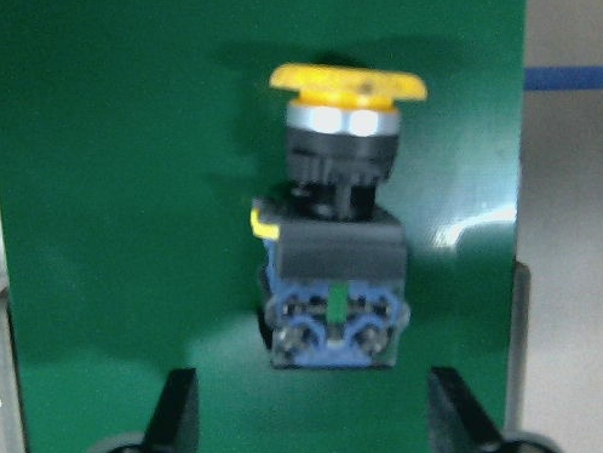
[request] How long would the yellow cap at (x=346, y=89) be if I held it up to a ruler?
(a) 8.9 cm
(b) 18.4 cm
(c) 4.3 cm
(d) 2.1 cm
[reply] c
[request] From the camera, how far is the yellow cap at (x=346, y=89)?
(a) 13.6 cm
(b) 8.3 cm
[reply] a
